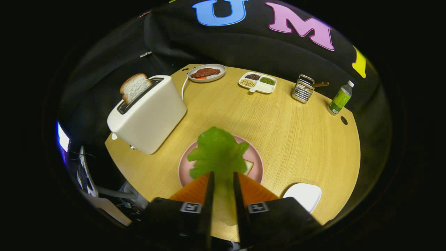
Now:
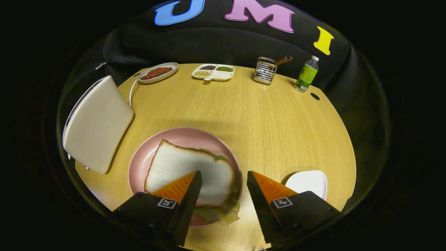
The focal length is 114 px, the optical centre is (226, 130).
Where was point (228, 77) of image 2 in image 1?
[270, 90]
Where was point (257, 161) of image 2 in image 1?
[275, 167]
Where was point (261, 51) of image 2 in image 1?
[303, 66]
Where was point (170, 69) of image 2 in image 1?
[219, 71]
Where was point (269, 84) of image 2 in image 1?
[304, 103]
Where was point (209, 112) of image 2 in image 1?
[250, 121]
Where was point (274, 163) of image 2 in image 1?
[287, 171]
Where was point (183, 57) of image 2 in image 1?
[229, 61]
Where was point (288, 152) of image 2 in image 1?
[300, 166]
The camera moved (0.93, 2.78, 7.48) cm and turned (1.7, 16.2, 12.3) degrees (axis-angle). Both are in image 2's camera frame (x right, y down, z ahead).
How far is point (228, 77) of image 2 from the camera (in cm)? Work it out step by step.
Match in image 1: (270, 90)
Lens distortion: too large to triangulate
Depth by eye: about 38.4 cm
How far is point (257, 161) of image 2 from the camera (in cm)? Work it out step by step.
Match in image 1: (275, 167)
Lens distortion: too large to triangulate
Depth by eye: about 21.0 cm
